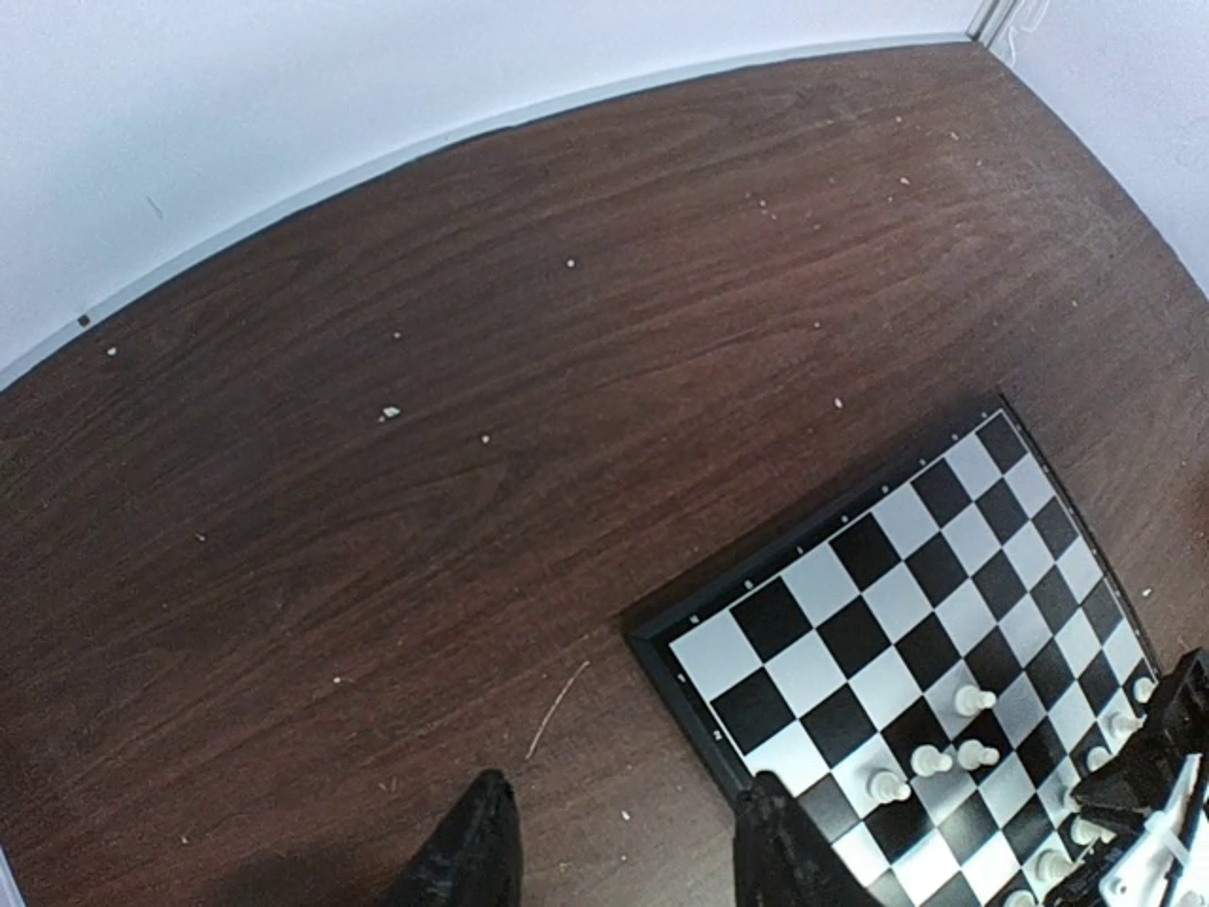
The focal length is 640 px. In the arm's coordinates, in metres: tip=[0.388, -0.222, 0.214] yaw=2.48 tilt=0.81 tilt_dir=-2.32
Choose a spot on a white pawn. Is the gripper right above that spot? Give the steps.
White pawn: pixel (971, 700)
Where the gripper would land: (588, 746)
Gap right in the picture ≈ 0.197 m
Gap up in the picture ≈ 0.012 m
Picture right, in the arm's axes = (cos(yaw), sin(yaw)) = (cos(2.48), sin(2.48)) = (-0.789, 0.614)
Picture up, in the arm's axes = (-sin(yaw), cos(yaw)) = (-0.614, -0.789)
Move = gap right · picture right + gap up · picture up = 0.197 · (-0.789, 0.614) + 0.012 · (-0.614, -0.789) = (-0.163, 0.111) m
Target = tip + move = (0.388, -0.222) + (-0.163, 0.111) = (0.225, -0.111) m
Length of the move = √((-0.163)² + 0.111²) = 0.197 m
Lined up (within 0.02 m)? 0.197 ≥ 0.02, so no
